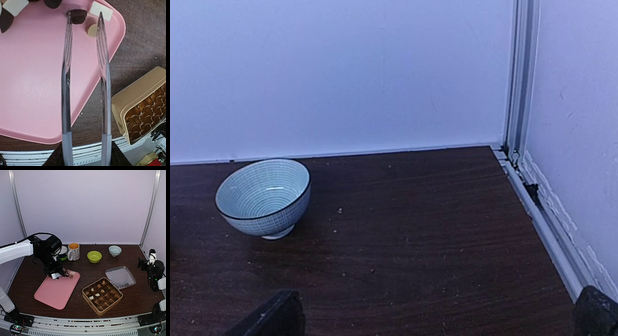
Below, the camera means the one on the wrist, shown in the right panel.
- Looking at this photo, what's the depth of the blue-white bowl seen at x=263, y=195 (mm)?
= 341
- The gripper must shift which way to line up with the blue-white bowl seen at x=263, y=195, left or right?
= left
